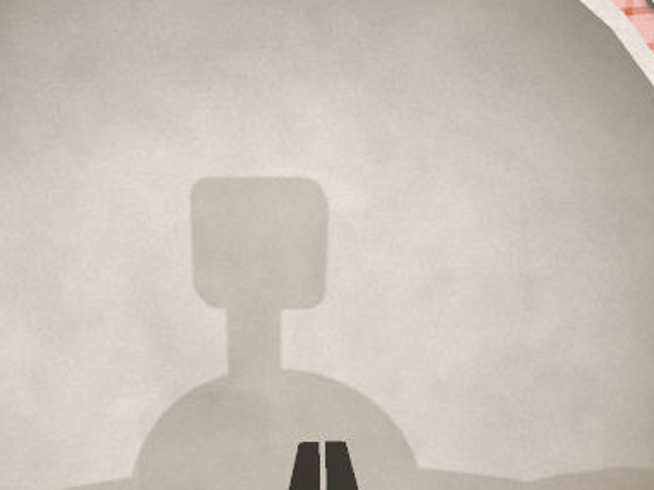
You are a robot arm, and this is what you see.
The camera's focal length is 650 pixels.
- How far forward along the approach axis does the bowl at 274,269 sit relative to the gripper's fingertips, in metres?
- 0.072 metres.
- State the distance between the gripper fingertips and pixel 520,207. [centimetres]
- 8.6 centimetres.
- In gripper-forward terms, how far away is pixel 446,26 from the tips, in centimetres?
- 5.2 centimetres.
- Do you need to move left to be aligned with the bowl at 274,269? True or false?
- True.
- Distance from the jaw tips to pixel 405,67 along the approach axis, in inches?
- 2.4 inches.
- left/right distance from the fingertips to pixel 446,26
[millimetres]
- 27 millimetres to the right.
